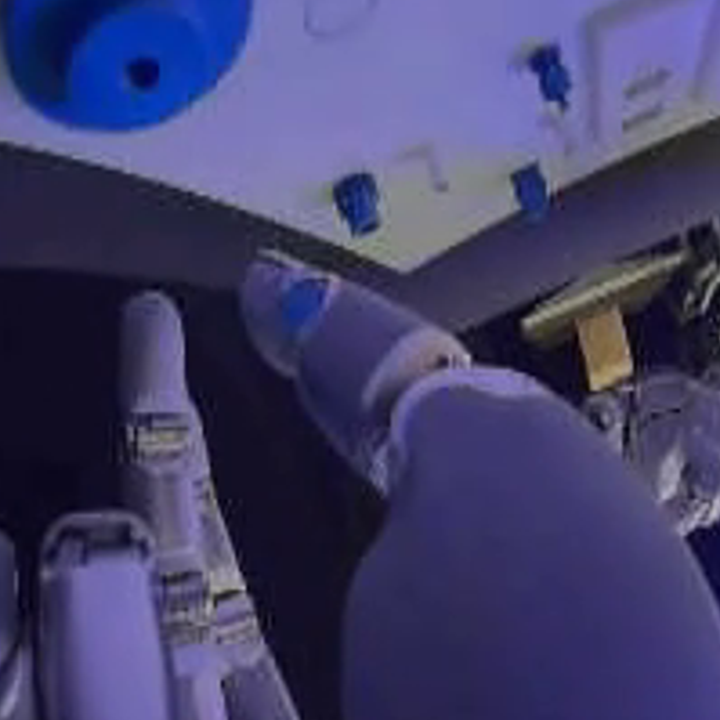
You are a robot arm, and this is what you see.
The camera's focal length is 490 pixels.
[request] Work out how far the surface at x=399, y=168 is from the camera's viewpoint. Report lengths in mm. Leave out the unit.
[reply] 244
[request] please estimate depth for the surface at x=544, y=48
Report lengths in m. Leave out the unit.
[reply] 0.185
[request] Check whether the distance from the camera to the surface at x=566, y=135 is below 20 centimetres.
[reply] Nope.
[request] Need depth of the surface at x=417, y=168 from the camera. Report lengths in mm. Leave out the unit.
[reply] 251
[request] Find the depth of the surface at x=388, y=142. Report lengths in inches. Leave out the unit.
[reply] 8.6
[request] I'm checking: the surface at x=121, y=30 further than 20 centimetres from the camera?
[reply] Nope.
